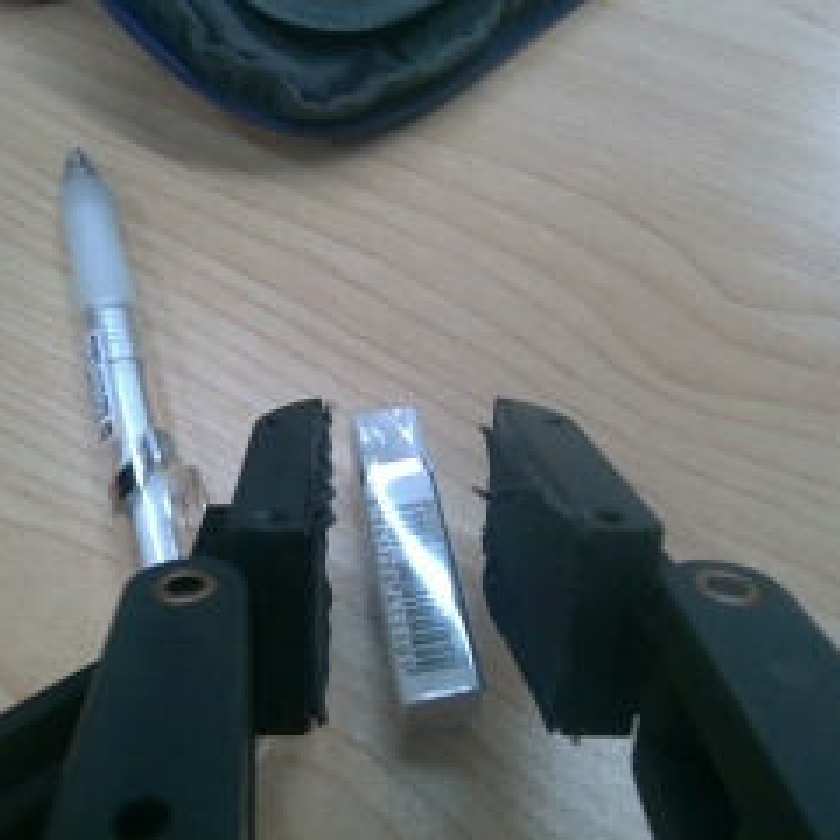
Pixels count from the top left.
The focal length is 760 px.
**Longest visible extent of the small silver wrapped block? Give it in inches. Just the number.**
1.5

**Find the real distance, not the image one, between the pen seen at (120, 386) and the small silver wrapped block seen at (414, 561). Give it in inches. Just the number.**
2.4

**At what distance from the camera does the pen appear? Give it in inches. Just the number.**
5.1

